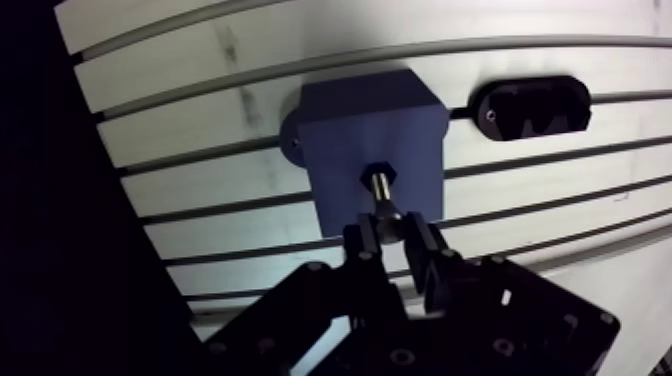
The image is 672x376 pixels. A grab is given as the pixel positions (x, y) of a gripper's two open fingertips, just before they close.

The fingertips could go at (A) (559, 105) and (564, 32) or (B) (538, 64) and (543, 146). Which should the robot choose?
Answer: B

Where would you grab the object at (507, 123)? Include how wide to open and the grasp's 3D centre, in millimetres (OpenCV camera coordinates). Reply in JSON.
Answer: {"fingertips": [[534, 141], [541, 75]], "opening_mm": 54, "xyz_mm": [161, -61, 247]}

